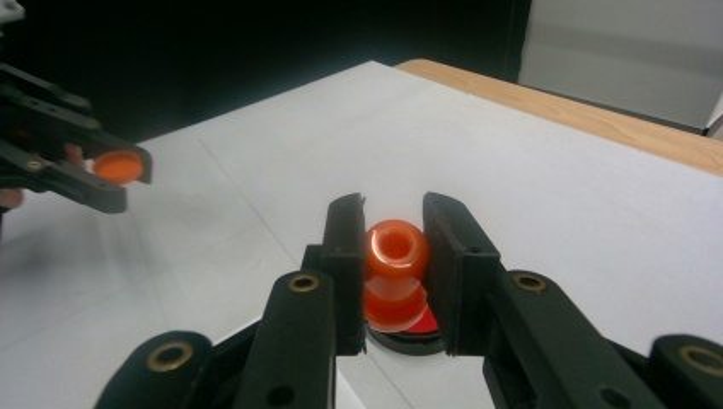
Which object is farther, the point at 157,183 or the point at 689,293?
the point at 157,183

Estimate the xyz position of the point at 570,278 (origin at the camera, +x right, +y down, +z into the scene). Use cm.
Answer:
(13.2, 4.7, 23.2)

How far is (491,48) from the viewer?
1190mm

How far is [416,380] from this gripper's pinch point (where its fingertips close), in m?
0.121

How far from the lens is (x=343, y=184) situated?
339 mm

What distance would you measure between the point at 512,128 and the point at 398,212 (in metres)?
0.173

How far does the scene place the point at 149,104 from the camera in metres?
0.499

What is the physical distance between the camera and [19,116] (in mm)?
230

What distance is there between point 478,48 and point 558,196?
3.161 ft

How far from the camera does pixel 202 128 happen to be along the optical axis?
0.467m

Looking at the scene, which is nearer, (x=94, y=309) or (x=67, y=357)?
(x=67, y=357)

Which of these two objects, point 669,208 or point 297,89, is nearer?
point 669,208

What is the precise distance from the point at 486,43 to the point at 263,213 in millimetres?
1095

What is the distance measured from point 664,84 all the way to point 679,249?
1496 mm

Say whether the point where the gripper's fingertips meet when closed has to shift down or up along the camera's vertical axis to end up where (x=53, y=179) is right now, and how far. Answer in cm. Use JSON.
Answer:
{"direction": "up", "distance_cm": 2.0}

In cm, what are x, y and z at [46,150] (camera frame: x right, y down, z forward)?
(-21.5, -3.7, 25.2)

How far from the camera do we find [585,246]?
250 millimetres

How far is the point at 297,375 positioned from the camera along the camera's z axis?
1.91 inches

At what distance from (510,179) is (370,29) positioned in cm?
57.2

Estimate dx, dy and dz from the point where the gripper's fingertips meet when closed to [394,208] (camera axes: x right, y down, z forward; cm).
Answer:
(1.9, -0.3, 19.3)

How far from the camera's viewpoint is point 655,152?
0.353m

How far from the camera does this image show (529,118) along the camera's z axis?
15.61 inches

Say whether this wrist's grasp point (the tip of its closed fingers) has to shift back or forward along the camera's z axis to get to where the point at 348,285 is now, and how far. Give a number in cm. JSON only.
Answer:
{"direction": "back", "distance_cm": 3.9}

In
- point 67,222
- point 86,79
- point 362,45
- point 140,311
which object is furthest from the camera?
point 362,45

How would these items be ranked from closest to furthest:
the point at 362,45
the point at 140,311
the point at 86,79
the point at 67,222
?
the point at 140,311
the point at 67,222
the point at 86,79
the point at 362,45

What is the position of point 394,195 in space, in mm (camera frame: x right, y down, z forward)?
(29, -8, 319)

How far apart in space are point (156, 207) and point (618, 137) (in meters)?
0.467
